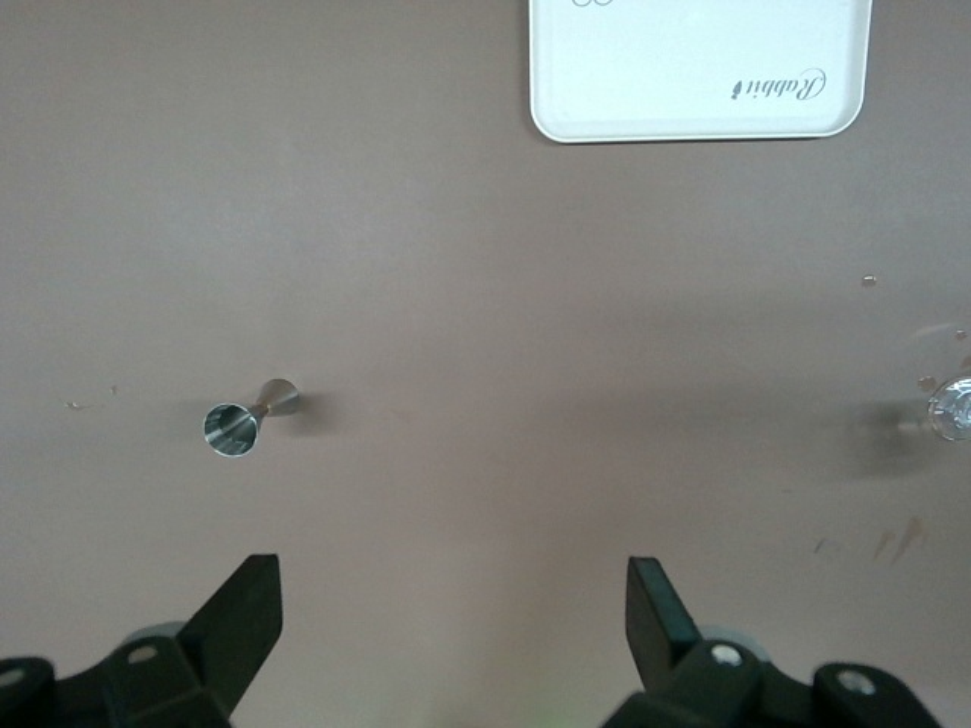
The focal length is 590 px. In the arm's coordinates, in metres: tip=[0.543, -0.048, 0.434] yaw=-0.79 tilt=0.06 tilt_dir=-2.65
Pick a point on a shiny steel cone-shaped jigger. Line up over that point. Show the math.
Shiny steel cone-shaped jigger: pixel (231, 425)
Where the gripper would land: (488, 368)
Offset right in the picture: about -0.225 m
Offset up in the picture: about -0.033 m
Picture right, in the arm's axes = (cos(yaw), sin(yaw)) = (cos(-0.79), sin(-0.79)) = (0.704, -0.710)
Picture up, in the arm's axes = (-sin(yaw), cos(yaw)) = (0.710, 0.704)
Move = offset right * picture right + offset up * picture up = -0.225 * (0.704, -0.710) + (-0.033) * (0.710, 0.704) = (-0.182, 0.137) m
New position = tip + move = (0.543, -0.048) + (-0.182, 0.137) = (0.361, 0.089) m
Length of the move = sqrt((-0.182)^2 + 0.137^2) = 0.228 m
Lined up before moving (within 0.02 m)? 0.228 >= 0.02, so no
